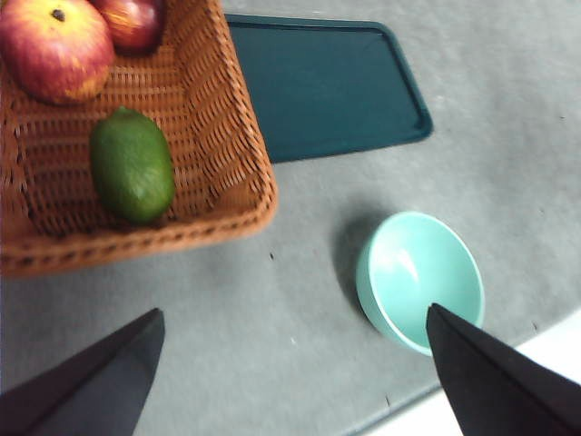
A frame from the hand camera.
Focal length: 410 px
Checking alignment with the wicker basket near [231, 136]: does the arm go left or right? My answer: left.
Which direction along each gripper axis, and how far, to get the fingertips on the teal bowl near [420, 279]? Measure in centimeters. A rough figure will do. In the gripper frame, the offset from the fingertips to the teal bowl near [420, 279] is 12 centimeters to the right, 13 centimeters down and 26 centimeters forward.
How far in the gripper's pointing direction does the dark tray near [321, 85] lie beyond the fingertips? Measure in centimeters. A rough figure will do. I'd say 36 centimeters.
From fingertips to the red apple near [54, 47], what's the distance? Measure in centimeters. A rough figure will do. 25 centimeters from the fingertips.
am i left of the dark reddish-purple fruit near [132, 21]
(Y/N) N
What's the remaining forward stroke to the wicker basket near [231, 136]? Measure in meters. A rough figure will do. Estimated 0.22 meters.
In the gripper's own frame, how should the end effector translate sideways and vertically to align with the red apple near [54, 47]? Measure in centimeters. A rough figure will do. Aligning the claw with the red apple near [54, 47] in gripper coordinates takes 15 centimeters to the left and 8 centimeters up.
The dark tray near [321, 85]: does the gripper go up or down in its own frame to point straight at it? For pointing at the dark tray near [321, 85], the required vertical shift in the gripper's own frame is up.
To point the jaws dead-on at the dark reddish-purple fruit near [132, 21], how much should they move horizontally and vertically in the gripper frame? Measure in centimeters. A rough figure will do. You'd move 12 centimeters to the left and 10 centimeters up.
